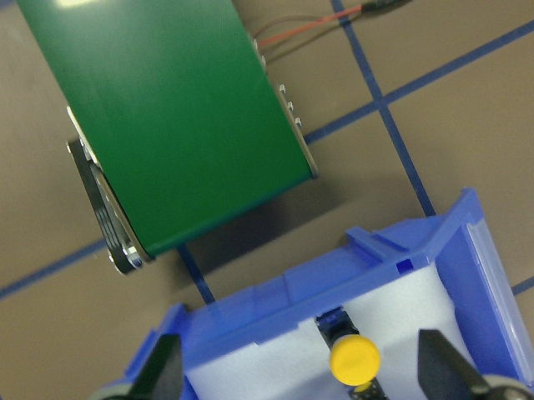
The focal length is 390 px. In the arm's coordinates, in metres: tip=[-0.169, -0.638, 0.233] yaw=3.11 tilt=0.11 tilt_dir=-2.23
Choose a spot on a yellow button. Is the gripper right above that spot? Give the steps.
Yellow button: at (355, 356)
Going straight down, the gripper lands at: (268, 255)
Gap right in the image ≈ 0.060 m
Gap up in the image ≈ -0.065 m
Image right, in the arm's axes = (cos(yaw), sin(yaw)) = (cos(3.11), sin(3.11)) = (-1.000, 0.032)
Image up, in the arm's axes = (-sin(yaw), cos(yaw)) = (-0.032, -1.000)
Move = gap right * image right + gap up * image up = 0.060 * (-1.000, 0.032) + (-0.065) * (-0.032, -1.000) = (-0.058, 0.067) m
New position = tip + move = (-0.169, -0.638) + (-0.058, 0.067) = (-0.227, -0.571) m
Distance to move = sqrt((-0.058)^2 + 0.067^2) = 0.089 m
Lined up (within 0.02 m)? 0.089 >= 0.02, so no
